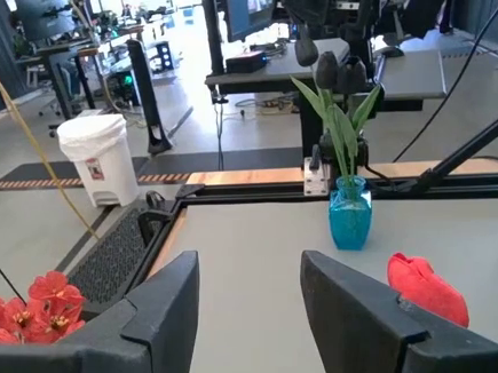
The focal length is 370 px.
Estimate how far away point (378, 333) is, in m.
0.064
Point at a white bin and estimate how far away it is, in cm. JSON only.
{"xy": [93, 135], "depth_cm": 232.7}
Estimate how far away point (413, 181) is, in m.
0.751
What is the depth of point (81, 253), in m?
2.222
